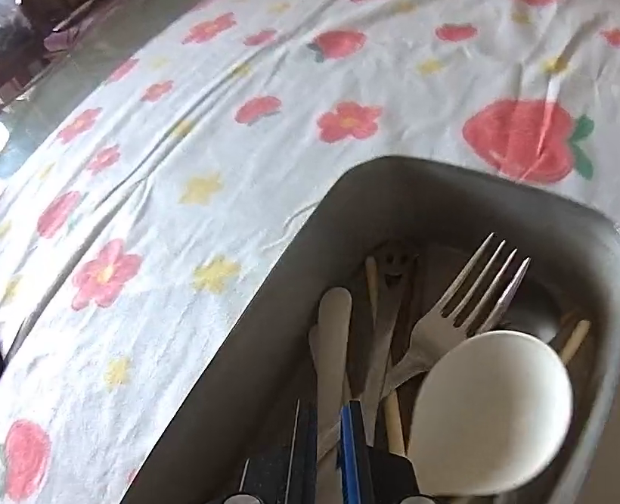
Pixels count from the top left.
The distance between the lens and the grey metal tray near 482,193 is 0.178m.
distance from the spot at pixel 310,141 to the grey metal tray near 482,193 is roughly 0.147m
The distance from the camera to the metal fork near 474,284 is 0.192m.
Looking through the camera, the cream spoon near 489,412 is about 0.145m away.
